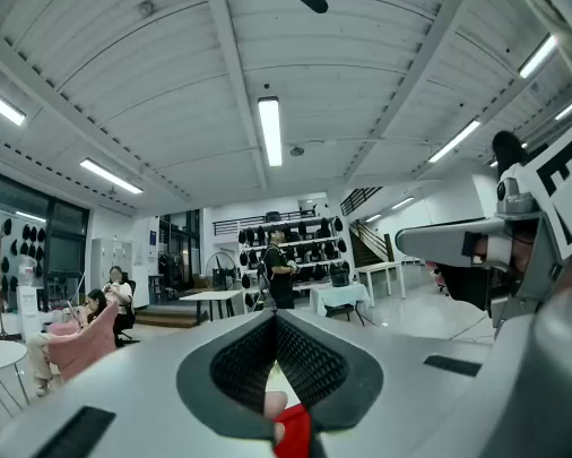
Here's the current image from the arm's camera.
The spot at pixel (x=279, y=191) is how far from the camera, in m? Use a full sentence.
The camera sees the spot at pixel (x=279, y=191) at a depth of 3.59 m.

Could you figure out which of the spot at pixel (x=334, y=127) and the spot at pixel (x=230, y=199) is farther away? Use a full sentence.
Between the spot at pixel (x=334, y=127) and the spot at pixel (x=230, y=199), the one lying at greater depth is the spot at pixel (x=230, y=199).

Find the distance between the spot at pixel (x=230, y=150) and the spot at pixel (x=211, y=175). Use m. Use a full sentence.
Going straight from the spot at pixel (x=230, y=150) to the spot at pixel (x=211, y=175) covers 0.77 m.

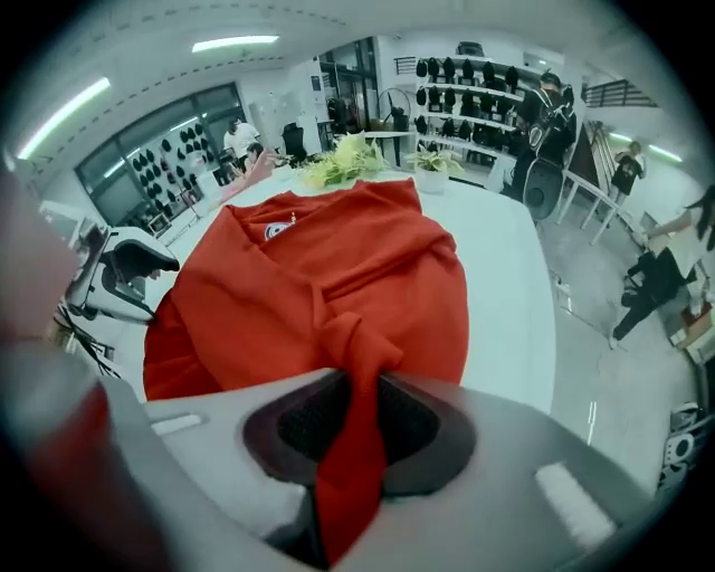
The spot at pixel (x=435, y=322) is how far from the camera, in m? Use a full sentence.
The camera sees the spot at pixel (x=435, y=322) at a depth of 0.12 m.

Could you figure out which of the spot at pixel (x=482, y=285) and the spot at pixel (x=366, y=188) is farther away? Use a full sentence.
Between the spot at pixel (x=482, y=285) and the spot at pixel (x=366, y=188), the one lying at greater depth is the spot at pixel (x=366, y=188).

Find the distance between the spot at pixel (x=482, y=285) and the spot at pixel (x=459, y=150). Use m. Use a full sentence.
Going straight from the spot at pixel (x=482, y=285) to the spot at pixel (x=459, y=150) covers 4.10 m.

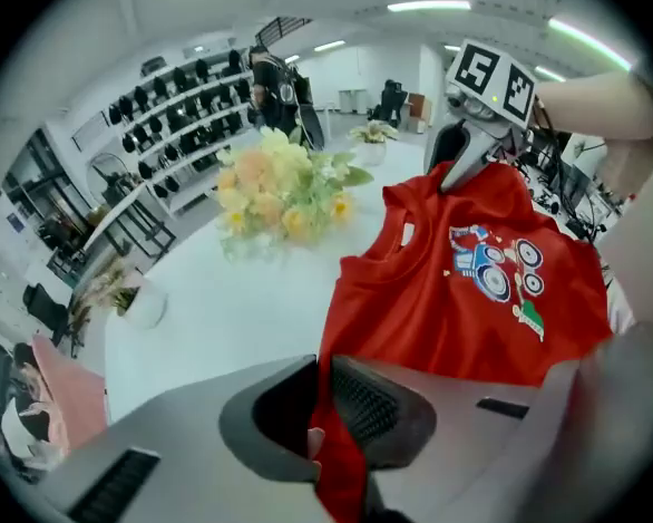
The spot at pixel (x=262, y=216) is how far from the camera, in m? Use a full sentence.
The camera sees the spot at pixel (x=262, y=216) at a depth of 0.19 m.

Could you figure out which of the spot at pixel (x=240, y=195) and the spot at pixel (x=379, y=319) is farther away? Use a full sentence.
Between the spot at pixel (x=240, y=195) and the spot at pixel (x=379, y=319), the one lying at greater depth is the spot at pixel (x=240, y=195).

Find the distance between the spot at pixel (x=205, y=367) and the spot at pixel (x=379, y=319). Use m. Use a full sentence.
Going straight from the spot at pixel (x=205, y=367) to the spot at pixel (x=379, y=319) covers 0.16 m.

